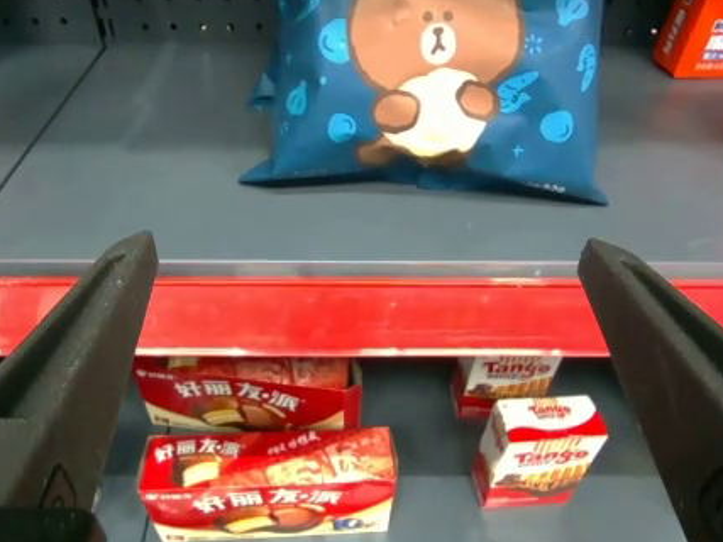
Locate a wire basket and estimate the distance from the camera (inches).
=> I don't see the wire basket anywhere in the frame.
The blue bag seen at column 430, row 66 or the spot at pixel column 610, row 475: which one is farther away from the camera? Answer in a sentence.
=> The spot at pixel column 610, row 475, it's more distant.
